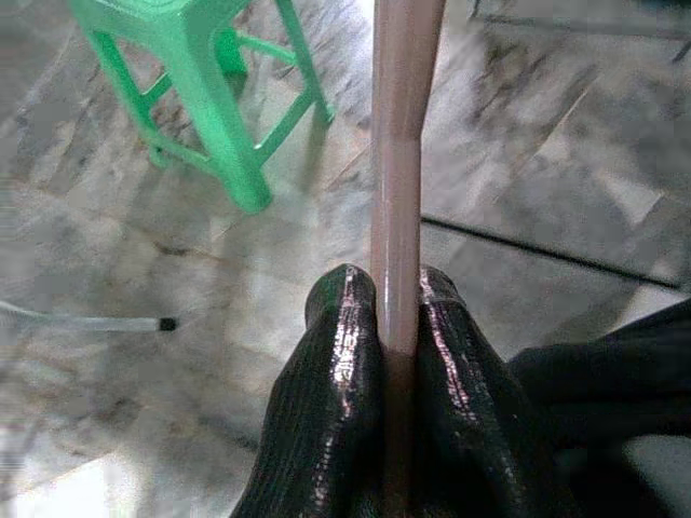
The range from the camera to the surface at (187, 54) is 60.5 cm.
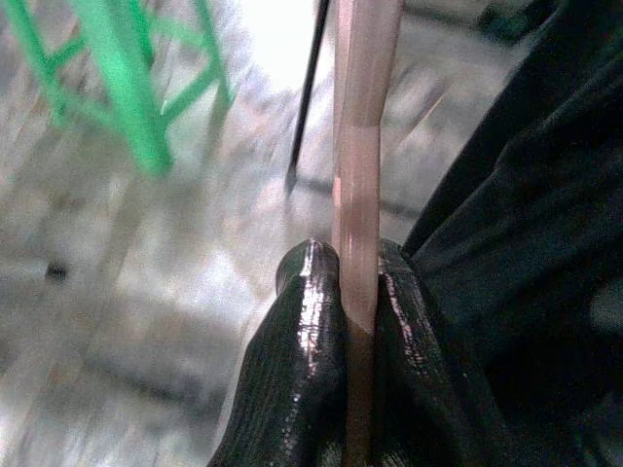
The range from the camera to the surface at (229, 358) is 71.0 cm.
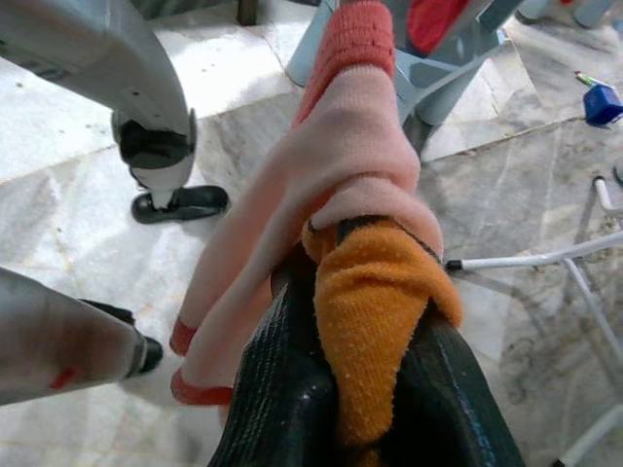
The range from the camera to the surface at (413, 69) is 70.4 cm.
